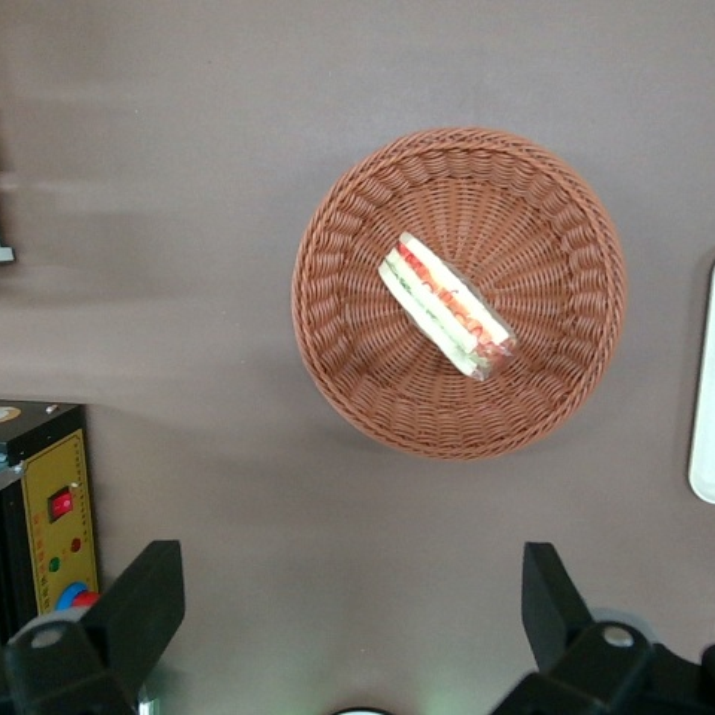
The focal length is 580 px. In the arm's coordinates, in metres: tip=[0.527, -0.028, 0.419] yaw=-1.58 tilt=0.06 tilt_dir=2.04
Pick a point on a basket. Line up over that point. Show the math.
Basket: pixel (496, 204)
Going straight down, the gripper lands at: (406, 338)
Error right in the image ≈ 0.083 m
Error up in the image ≈ 0.125 m
Image right, in the arm's axes = (cos(yaw), sin(yaw)) = (cos(-1.58), sin(-1.58)) = (-0.009, -1.000)
Image up, in the arm's axes = (-sin(yaw), cos(yaw)) = (1.000, -0.009)
Move = error right * image right + error up * image up = 0.083 * (-0.009, -1.000) + 0.125 * (1.000, -0.009) = (0.124, -0.084) m
Goal = tip + move = (0.527, -0.028) + (0.124, -0.084) = (0.651, -0.112) m
Distance to move = sqrt(0.124^2 + (-0.084)^2) = 0.150 m
Already lined up (within 0.02 m)? 0.150 >= 0.02, so no
